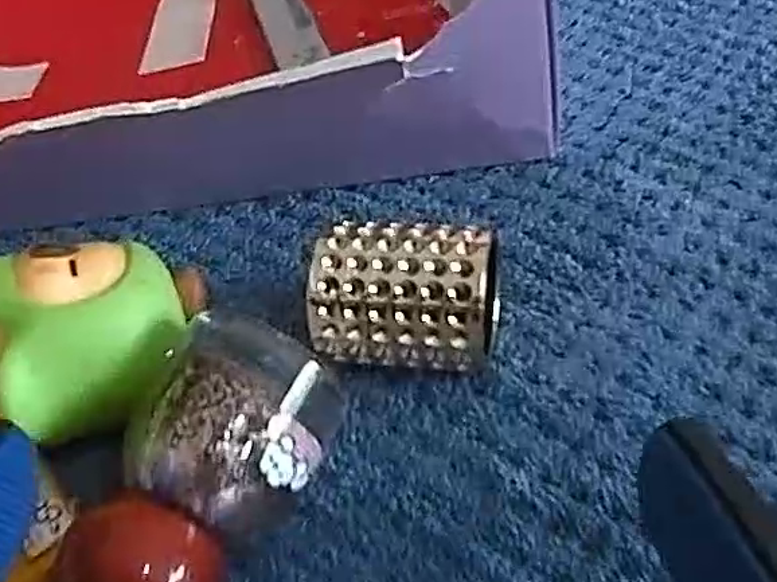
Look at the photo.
If the image is covered over from the bottom upward, is the red ball hidden before the green toy?
yes

To swap the places of the green toy and the glitter capsule at (231, 426), which way in the image must the glitter capsule at (231, 426) move, right or left?
left

If I tell someone standing where the camera is to look left of the studded gold cylinder at (399, 299) to find the red ball, is that correct advice?
yes

In standard image pixel coordinates, would the check x(the green toy) > x(the glitter capsule at (231, 426)) pass?
no

Suppose a fan blew on the red ball from the side that faces away from the centre of the picture. Which way would it get pushed, left or right?
right

Were the photo printed and hung upside down on a wall, which of the green toy or the red ball would be seen nearer the ceiling?
the red ball

